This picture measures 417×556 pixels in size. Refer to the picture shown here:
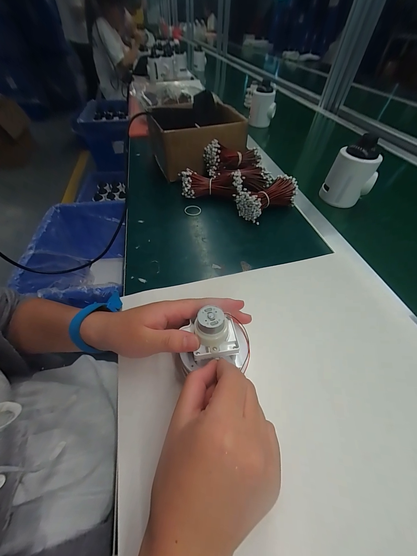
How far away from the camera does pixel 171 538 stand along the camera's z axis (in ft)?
0.365

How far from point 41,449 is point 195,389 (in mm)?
253

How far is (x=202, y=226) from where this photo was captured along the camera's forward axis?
1.338 feet

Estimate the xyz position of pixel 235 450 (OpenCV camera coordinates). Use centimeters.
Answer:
(1.5, 9.5, 11.6)

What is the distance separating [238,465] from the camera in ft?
0.374

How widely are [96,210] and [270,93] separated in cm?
72.2

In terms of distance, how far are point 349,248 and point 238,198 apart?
216mm

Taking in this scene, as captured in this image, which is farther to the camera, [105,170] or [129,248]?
[105,170]

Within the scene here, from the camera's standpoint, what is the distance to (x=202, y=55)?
123.8 centimetres

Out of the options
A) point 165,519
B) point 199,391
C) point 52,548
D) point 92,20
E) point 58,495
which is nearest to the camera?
point 165,519

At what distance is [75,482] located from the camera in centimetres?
26.6

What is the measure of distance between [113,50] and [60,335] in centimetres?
188.8

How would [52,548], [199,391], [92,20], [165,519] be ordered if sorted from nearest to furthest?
[165,519] → [199,391] → [52,548] → [92,20]

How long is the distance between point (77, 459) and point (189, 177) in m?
0.484

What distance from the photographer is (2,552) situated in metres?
0.203

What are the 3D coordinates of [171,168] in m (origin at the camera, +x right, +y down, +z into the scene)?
(-0.083, -0.244, 0.471)

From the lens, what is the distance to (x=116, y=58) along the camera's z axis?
4.405 feet

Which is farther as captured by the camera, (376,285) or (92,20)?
(92,20)

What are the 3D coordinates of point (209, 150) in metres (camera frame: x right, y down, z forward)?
(0.002, -0.272, 0.451)

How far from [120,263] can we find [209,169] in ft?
2.085

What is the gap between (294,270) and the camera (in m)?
0.341

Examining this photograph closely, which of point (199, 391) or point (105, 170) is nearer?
point (199, 391)

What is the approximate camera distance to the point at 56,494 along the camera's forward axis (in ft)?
0.837
